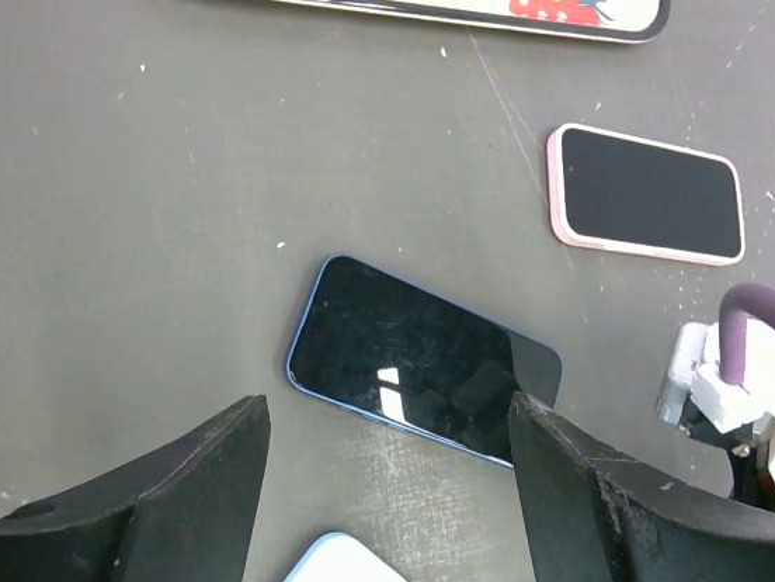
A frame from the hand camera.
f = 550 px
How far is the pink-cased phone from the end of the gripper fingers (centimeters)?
28.1

